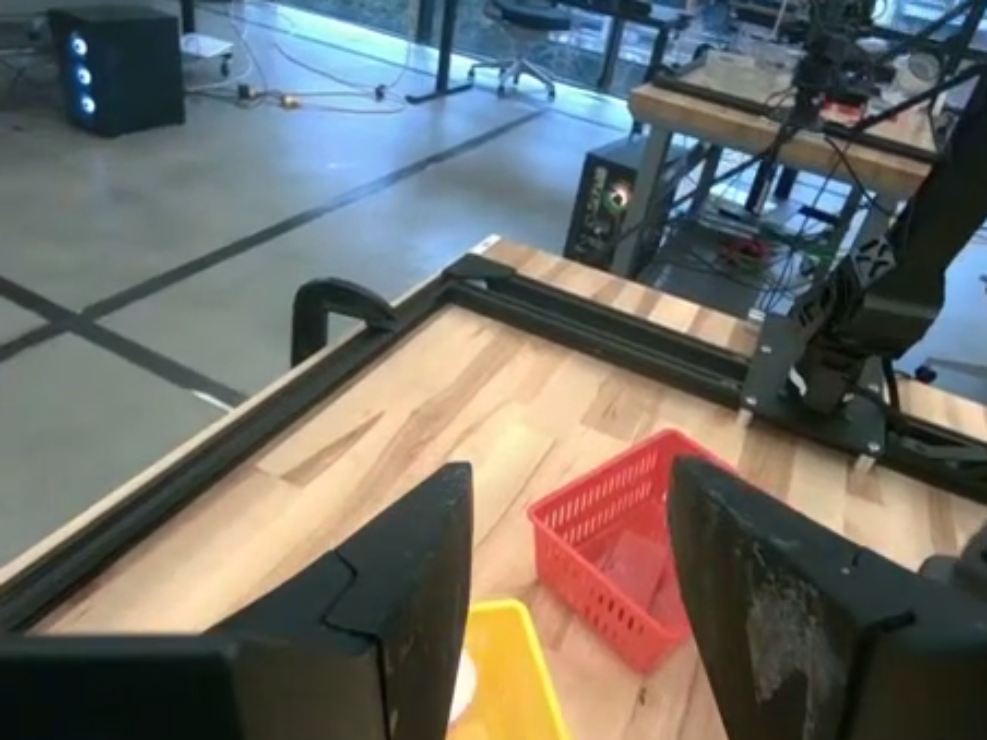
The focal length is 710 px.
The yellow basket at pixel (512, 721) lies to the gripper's left.
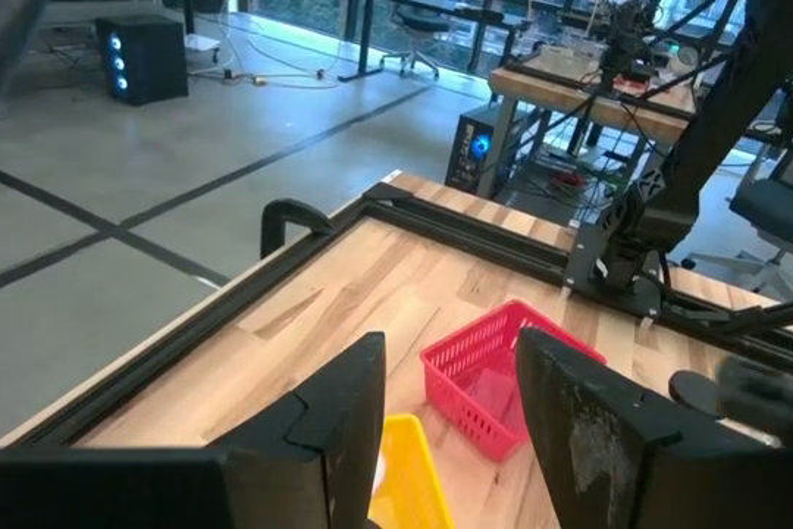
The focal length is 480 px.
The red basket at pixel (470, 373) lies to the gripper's right.
